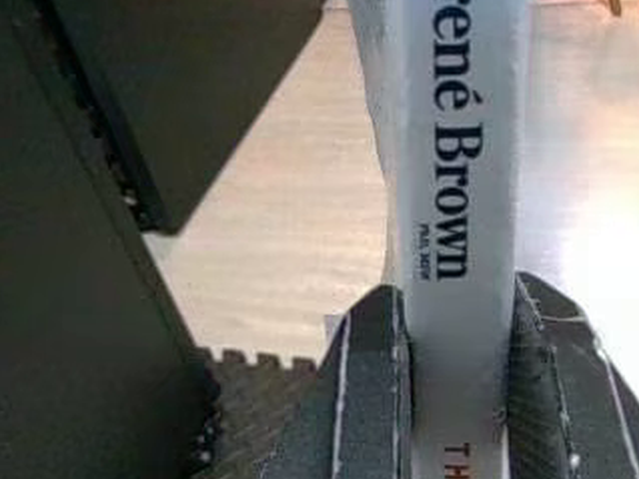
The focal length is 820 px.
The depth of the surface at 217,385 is 1068 mm.
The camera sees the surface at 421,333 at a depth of 89 mm.
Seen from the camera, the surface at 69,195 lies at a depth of 799 mm.
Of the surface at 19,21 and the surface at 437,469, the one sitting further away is the surface at 19,21.
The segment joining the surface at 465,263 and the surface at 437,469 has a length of 31 mm.
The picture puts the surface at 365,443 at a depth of 76 mm.
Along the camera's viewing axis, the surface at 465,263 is 82 mm out.
